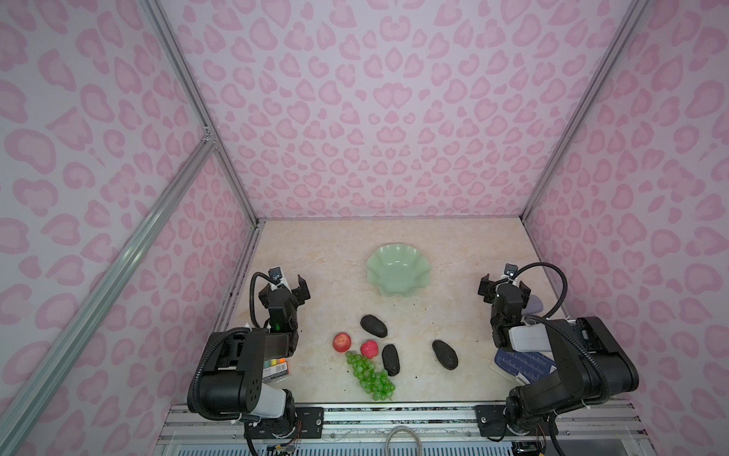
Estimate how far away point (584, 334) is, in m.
0.525
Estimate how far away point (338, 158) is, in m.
1.052
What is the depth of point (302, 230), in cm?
121.0
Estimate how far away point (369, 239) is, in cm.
116.8
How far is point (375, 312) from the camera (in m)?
0.957
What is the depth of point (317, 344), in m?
0.890
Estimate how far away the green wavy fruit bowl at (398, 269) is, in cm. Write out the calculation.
Real size ~ 22.9 cm
Endpoints: (366, 269), (430, 269)
Size in the image = 430 - 366 = 64 px
Focal length ~ 280 px
Distance from the camera = focal length * real size / size in the image = 280 * 22.9 / 64 = 100.2 cm
